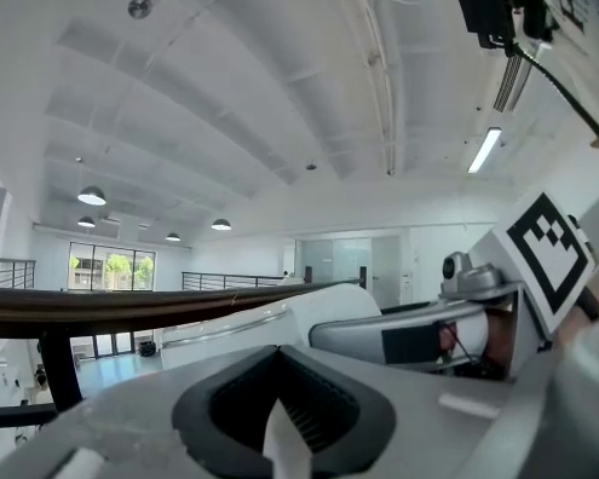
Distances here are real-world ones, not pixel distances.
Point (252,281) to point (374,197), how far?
Somewhere around 4.07 m.
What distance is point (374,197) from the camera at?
It's roughly 4.13 m from the lens.
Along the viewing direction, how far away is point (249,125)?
Looks like 2.94 m.
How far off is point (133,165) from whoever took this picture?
3.12 m from the camera.
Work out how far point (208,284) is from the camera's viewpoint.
Somewhere near 5.99 m.
